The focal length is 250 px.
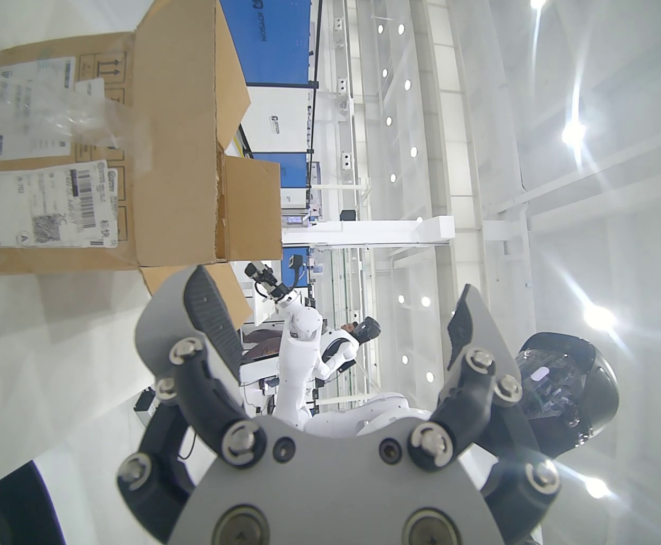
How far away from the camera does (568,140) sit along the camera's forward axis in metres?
3.386

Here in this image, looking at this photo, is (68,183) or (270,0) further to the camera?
(270,0)

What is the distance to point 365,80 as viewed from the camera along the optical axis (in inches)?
254.15

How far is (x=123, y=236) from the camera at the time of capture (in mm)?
234

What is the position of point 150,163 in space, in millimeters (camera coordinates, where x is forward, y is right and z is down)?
(216, -157, -94)

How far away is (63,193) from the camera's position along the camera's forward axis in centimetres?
22.1

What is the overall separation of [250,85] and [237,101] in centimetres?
291.5

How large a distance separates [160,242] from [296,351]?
567 mm

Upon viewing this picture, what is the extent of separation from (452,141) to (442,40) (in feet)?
6.968

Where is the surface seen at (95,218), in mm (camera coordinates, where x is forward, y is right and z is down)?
(230, -221, -51)

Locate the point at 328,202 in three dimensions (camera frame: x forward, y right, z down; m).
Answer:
(6.597, -0.035, -1.838)

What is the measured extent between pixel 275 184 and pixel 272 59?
2.704 metres

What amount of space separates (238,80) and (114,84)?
279 millimetres

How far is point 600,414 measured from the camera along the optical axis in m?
0.373

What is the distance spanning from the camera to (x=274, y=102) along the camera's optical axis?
2.948 m

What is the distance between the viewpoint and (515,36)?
3741 mm

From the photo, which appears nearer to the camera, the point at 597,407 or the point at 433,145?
the point at 597,407

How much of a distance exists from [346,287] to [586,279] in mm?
5132

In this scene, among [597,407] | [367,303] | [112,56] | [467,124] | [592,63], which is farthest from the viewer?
[367,303]

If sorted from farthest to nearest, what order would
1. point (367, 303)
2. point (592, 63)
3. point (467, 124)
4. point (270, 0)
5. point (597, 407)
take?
1. point (367, 303)
2. point (467, 124)
3. point (592, 63)
4. point (270, 0)
5. point (597, 407)

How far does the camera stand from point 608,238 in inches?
121.98

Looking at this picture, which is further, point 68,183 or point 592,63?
point 592,63

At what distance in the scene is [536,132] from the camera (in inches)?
150.90
